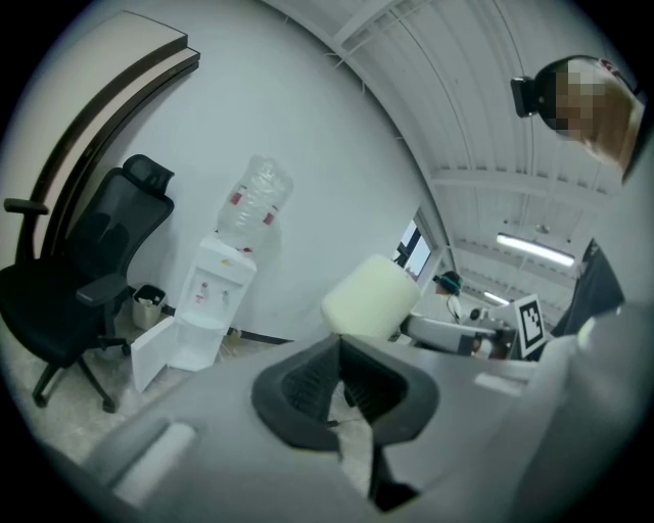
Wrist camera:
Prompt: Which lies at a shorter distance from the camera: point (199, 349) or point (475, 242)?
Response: point (199, 349)

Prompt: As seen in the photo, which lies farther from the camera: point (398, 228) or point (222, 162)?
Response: point (398, 228)

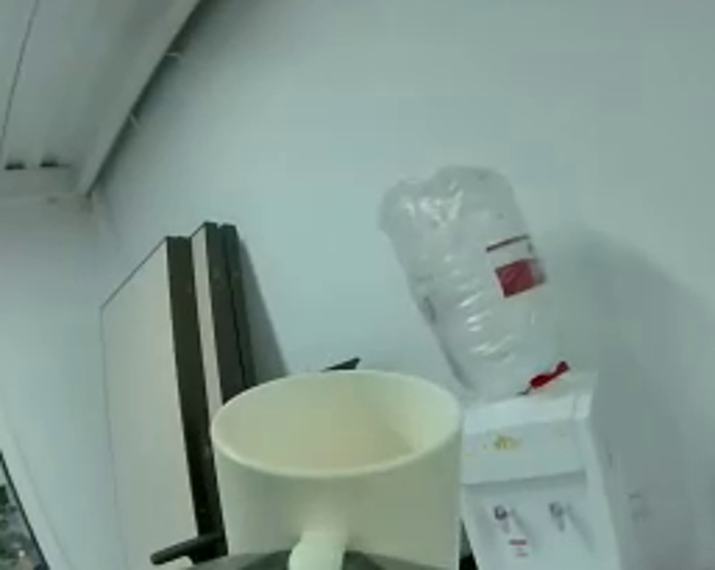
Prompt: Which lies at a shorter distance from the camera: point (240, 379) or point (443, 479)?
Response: point (443, 479)

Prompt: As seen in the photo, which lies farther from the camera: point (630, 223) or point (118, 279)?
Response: point (118, 279)

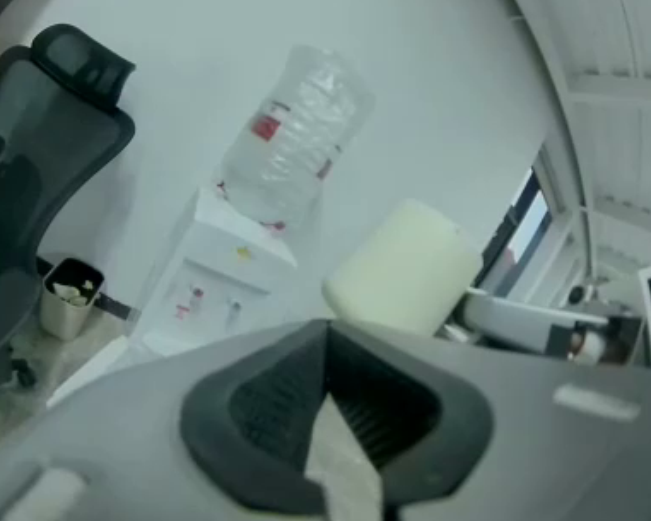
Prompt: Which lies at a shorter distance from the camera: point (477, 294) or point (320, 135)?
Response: point (477, 294)

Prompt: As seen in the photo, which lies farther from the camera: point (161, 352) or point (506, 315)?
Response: point (161, 352)

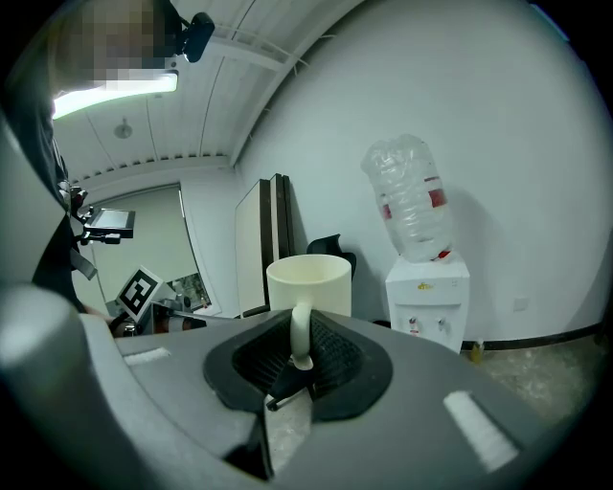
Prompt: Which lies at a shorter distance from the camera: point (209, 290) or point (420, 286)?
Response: point (420, 286)

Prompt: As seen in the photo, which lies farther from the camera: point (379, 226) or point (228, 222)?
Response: point (228, 222)

